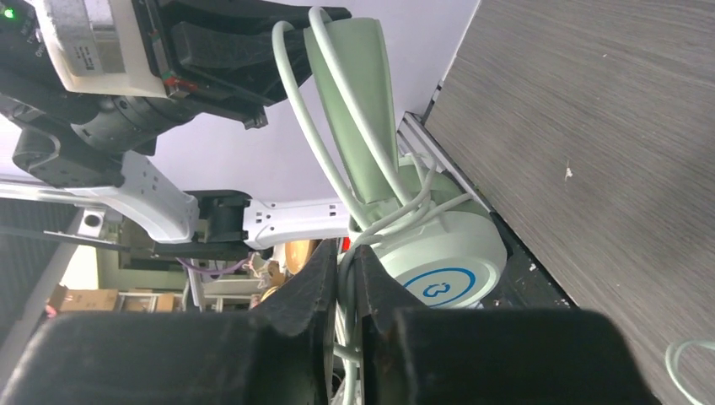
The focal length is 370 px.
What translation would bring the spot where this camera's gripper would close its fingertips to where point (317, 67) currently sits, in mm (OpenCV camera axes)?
(-19, -104, 75)

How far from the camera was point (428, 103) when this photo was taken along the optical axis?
2.384 feet

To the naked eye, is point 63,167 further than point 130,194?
No

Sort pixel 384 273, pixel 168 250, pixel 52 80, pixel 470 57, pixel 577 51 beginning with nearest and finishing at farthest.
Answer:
pixel 384 273 → pixel 52 80 → pixel 577 51 → pixel 168 250 → pixel 470 57

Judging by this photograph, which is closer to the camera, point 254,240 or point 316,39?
point 316,39

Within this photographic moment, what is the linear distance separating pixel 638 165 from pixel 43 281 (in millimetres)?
4969

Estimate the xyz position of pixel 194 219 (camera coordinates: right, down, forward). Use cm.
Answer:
(-20.1, 1.6, 46.0)

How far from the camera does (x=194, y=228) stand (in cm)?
46.1

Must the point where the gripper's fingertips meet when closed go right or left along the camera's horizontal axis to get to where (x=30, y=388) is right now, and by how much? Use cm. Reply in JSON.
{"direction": "left", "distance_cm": 2.4}

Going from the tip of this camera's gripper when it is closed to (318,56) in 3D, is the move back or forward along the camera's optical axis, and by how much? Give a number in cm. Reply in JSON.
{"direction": "forward", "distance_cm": 7.1}

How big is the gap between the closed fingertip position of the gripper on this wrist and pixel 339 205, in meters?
0.332

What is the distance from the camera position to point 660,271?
12.46 inches

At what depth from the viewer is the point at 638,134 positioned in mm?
345

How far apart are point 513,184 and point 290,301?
1.509 feet

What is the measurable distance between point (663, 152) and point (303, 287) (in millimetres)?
379

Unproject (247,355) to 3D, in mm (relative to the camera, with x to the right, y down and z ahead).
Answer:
(-11, 15, 38)

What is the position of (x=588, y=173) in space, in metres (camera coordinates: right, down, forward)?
(0.252, -0.036, 0.387)

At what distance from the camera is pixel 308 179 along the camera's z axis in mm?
824

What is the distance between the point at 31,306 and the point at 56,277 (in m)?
0.348

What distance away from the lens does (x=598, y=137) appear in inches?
15.05

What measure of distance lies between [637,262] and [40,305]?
485.4 centimetres

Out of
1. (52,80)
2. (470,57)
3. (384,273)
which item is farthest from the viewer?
(470,57)

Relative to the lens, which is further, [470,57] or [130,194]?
[470,57]

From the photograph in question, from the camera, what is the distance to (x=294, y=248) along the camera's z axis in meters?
1.001

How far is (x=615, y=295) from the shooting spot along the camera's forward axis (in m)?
0.348

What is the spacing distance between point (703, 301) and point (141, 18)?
44.0cm

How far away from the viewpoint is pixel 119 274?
152.95 inches
